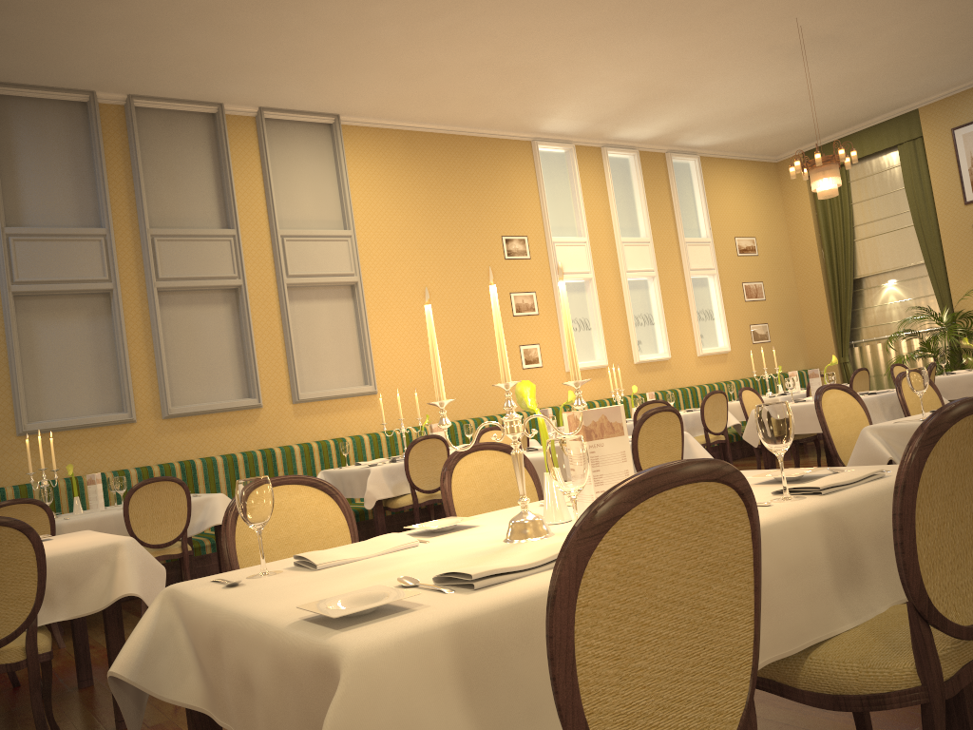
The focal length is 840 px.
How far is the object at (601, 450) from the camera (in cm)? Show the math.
Endpoints: (565, 411), (583, 509)
Physical size ~ 24.8 cm
Size in pixels = sqrt((583 - 565)**2 + (509 - 411)**2) = 100 px
Depth = focal length * physical size / size in pixels = 840 * 24.8 / 100 = 208.3 cm
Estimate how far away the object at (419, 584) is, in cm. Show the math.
Endpoints: (397, 580), (452, 589)
Physical size ~ 10.2 cm
Size in pixels = sqrt((452 - 397)**2 + (589 - 580)**2) = 56 px
Depth = focal length * physical size / size in pixels = 840 * 10.2 / 56 = 153.0 cm
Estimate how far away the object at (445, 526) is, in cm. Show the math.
Endpoints: (405, 530), (470, 519)
Physical size ~ 18.0 cm
Size in pixels = sqrt((470 - 405)**2 + (530 - 519)**2) = 66 px
Depth = focal length * physical size / size in pixels = 840 * 18.0 / 66 = 229.1 cm
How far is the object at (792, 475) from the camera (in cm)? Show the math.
Endpoints: (745, 476), (831, 473)
Physical size ~ 23.7 cm
Size in pixels = sqrt((831 - 745)**2 + (476 - 473)**2) = 86 px
Depth = focal length * physical size / size in pixels = 840 * 23.7 / 86 = 231.5 cm
